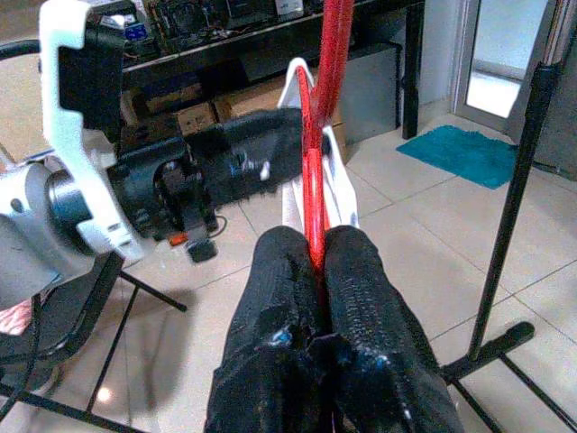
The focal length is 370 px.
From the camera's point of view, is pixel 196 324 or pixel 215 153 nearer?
pixel 215 153

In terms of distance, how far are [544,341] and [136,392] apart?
107.1 centimetres

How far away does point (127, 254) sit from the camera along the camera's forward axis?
17.3cm

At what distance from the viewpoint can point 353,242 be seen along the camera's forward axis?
0.277 ft

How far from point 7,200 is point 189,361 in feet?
3.22

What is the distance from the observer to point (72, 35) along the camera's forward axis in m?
0.12

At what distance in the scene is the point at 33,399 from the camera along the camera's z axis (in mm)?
817

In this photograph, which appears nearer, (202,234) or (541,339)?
(202,234)

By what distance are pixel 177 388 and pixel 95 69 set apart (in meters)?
1.03

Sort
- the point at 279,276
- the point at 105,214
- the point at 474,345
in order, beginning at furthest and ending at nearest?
the point at 474,345 > the point at 105,214 > the point at 279,276

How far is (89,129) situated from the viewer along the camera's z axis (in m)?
0.14

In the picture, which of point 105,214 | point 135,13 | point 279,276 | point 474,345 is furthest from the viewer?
point 135,13

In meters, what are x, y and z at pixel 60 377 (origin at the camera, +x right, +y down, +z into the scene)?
(-0.679, 0.485, 1.066)

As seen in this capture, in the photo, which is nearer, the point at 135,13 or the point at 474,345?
the point at 474,345

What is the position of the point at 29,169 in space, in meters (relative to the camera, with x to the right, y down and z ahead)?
(-0.113, -0.019, 0.155)

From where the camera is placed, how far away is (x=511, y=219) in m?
0.68

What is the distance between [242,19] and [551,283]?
122.8 cm

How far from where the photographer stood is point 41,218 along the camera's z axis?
0.505 ft

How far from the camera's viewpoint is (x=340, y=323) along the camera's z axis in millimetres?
63

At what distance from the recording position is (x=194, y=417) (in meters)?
0.93

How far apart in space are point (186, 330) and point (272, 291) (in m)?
1.12

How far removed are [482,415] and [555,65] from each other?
28.14 inches

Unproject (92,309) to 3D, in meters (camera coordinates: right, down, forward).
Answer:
(-0.452, 0.221, 0.822)
